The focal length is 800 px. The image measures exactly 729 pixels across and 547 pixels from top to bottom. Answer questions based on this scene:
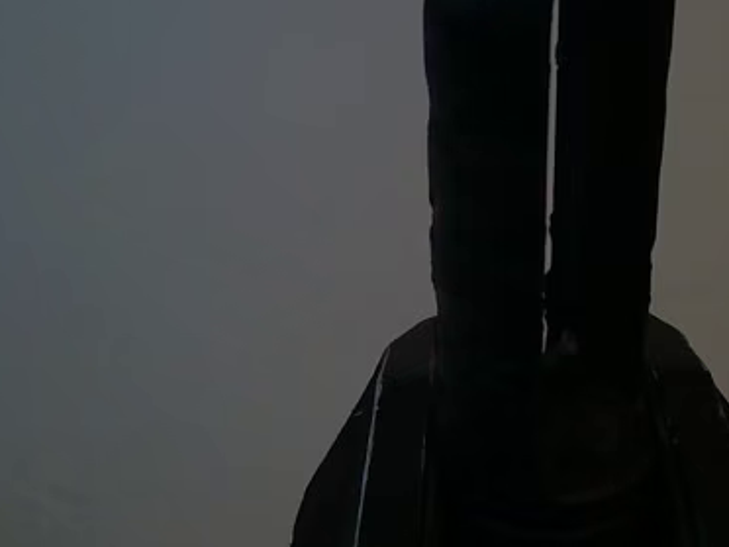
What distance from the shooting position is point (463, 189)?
6.5 centimetres

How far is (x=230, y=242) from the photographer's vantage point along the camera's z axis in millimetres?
365

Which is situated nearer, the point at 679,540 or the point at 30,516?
the point at 679,540

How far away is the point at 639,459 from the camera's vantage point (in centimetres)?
7.2

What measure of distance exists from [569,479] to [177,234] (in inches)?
12.52

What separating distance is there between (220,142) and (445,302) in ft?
0.973

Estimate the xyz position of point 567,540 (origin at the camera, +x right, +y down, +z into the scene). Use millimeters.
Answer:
(18, 24, 73)

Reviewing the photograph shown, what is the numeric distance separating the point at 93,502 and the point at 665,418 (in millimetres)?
392

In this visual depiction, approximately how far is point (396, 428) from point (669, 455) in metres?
0.025

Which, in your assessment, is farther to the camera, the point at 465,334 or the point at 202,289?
the point at 202,289

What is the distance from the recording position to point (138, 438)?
403mm

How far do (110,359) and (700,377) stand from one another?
0.353 m

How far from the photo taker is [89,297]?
389 millimetres

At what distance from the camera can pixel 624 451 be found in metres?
0.071

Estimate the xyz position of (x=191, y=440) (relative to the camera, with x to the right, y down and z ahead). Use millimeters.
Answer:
(-80, 77, 397)

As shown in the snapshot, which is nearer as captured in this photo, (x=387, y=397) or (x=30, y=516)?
(x=387, y=397)

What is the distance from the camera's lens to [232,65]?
0.342 m

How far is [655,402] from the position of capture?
0.076 meters

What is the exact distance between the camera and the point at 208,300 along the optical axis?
0.375m

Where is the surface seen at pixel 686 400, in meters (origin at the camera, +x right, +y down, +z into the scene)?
(0.031, 0.012, 0.075)
